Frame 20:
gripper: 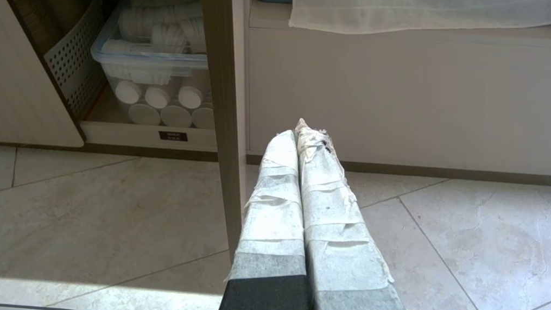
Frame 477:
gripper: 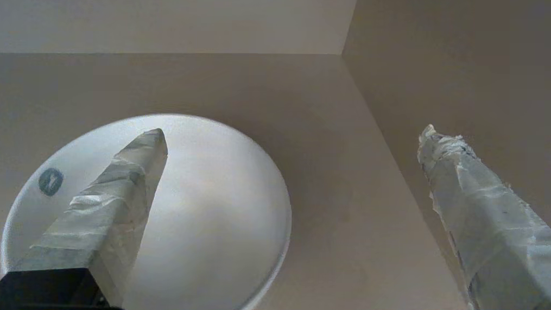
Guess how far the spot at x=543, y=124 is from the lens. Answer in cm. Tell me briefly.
14.4 cm from the camera.
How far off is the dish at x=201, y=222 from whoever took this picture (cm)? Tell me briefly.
The camera is 21.1 cm from the dish at x=201, y=222.
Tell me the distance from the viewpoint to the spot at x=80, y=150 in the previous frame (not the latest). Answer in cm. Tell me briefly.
About 95.5 cm.
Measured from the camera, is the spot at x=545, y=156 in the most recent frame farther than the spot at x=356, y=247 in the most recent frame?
no
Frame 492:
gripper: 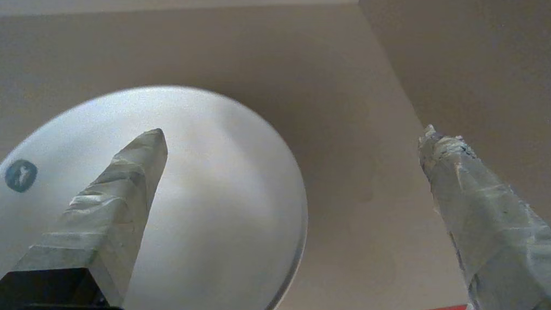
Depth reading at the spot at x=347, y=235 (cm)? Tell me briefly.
Depth: 19.6 cm.
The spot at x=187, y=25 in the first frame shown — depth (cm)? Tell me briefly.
It's 84.4 cm away.
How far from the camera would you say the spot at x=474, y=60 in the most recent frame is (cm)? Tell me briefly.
Maybe 17.7 cm.
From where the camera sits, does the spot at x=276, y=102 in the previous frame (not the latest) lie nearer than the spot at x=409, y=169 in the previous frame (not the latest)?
no
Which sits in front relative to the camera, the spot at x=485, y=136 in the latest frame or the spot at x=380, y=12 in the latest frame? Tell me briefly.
The spot at x=485, y=136 in the latest frame sits closer.
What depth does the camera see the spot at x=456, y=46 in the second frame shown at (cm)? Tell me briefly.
It's roughly 19.2 cm from the lens.
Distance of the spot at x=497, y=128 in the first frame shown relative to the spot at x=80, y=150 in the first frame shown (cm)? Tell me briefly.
107.0 cm or so.
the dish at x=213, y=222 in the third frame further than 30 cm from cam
no
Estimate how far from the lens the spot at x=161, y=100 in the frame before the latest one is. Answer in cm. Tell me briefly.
It's about 30.4 cm away.
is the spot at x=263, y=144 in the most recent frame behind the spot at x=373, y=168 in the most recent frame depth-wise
no
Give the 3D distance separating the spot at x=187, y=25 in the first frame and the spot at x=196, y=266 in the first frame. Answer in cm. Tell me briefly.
The distance is about 56.8 cm.
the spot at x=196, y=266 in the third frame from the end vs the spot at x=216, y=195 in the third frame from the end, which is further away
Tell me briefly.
The spot at x=216, y=195 in the third frame from the end is the farther one.
